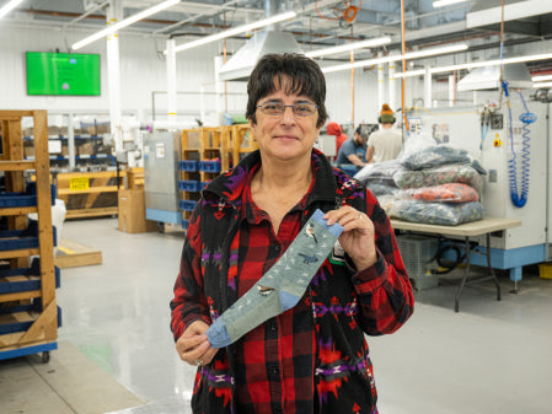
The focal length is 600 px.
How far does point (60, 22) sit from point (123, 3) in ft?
13.5

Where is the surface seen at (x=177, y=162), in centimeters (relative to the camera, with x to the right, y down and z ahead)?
(-157, -71, 967)

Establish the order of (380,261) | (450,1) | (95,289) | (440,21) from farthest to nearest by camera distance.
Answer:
1. (440,21)
2. (450,1)
3. (95,289)
4. (380,261)

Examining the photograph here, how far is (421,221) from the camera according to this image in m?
5.22

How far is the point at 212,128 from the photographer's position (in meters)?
9.08

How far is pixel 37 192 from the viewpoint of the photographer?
3871 millimetres

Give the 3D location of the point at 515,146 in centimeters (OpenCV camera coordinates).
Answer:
(223, -56, 555)

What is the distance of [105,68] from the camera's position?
18.0m

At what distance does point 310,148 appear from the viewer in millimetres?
1457

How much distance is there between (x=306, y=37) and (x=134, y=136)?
8830mm

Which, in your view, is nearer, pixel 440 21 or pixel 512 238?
pixel 512 238

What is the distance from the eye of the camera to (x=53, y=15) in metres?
15.1

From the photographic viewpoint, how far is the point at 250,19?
14.4 m

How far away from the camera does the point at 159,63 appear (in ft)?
61.7

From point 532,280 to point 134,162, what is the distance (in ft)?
25.8

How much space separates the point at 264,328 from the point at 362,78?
2211 centimetres

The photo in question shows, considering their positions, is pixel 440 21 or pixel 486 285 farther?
pixel 440 21

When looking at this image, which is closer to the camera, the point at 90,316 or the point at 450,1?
the point at 90,316

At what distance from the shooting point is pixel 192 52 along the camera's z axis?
756 inches

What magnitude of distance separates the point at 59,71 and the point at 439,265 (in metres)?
14.2

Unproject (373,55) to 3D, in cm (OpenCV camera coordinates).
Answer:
(321, -499, 1986)

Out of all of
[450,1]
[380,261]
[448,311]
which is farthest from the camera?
[450,1]

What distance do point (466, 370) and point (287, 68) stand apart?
295 cm
